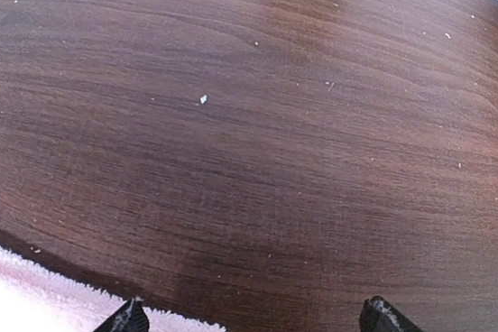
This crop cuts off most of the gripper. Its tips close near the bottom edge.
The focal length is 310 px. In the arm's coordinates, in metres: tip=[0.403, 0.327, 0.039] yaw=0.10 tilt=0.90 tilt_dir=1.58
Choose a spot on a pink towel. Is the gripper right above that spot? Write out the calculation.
Pink towel: at (24, 314)
Where the gripper would land: (249, 314)
Error right in the image ≈ -0.093 m
Error up in the image ≈ -0.010 m
Image right, in the arm's axes = (cos(yaw), sin(yaw)) = (cos(0.10), sin(0.10)) = (0.995, 0.100)
Image up, in the arm's axes = (-sin(yaw), cos(yaw)) = (-0.100, 0.995)
Move = error right × image right + error up × image up = -0.093 × (0.995, 0.100) + (-0.010) × (-0.100, 0.995) = (-0.092, -0.019) m
New position = tip + move = (0.403, 0.327) + (-0.092, -0.019) = (0.311, 0.308) m
Length of the move = √((-0.092)² + (-0.019)²) = 0.094 m
Lined up (within 0.02 m)? 0.094 ≥ 0.02, so no
